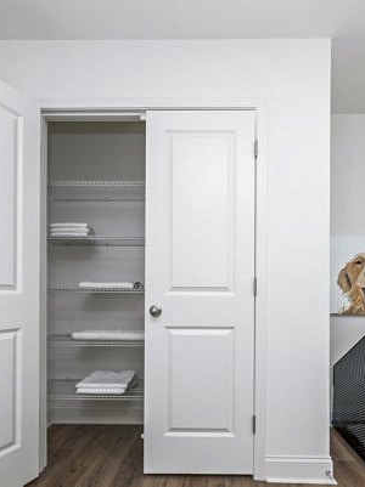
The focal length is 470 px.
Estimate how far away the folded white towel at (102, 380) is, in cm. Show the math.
Edge pixels: (79, 381), (132, 380)
Real span ≈ 34.5 cm
Span in pixels = sqrt((132 - 79)^2 + (381 - 380)^2) = 53 px
Depth = focal length * real span / span in pixels = 470 * 34.5 / 53 = 305.9 cm
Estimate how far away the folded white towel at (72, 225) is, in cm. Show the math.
Edge pixels: (49, 225), (91, 226)
Real span ≈ 29.0 cm
Span in pixels = sqrt((91 - 49)^2 + (226 - 225)^2) = 42 px
Depth = focal length * real span / span in pixels = 470 * 29.0 / 42 = 324.5 cm
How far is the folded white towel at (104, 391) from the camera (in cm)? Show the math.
Edge pixels: (75, 391), (125, 391)
Real span ≈ 31.9 cm
Span in pixels = 125 - 75 = 50 px
Depth = focal length * real span / span in pixels = 470 * 31.9 / 50 = 299.9 cm
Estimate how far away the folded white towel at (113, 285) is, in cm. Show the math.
Edge pixels: (78, 285), (141, 285)
Real span ≈ 43.4 cm
Span in pixels = 141 - 78 = 63 px
Depth = focal length * real span / span in pixels = 470 * 43.4 / 63 = 323.8 cm
